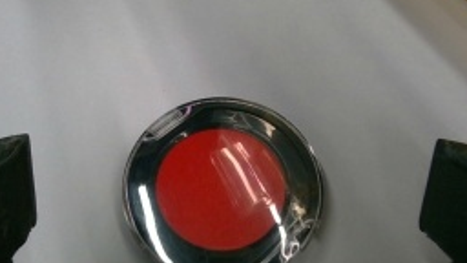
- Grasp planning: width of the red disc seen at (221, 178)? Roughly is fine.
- Around 4 cm
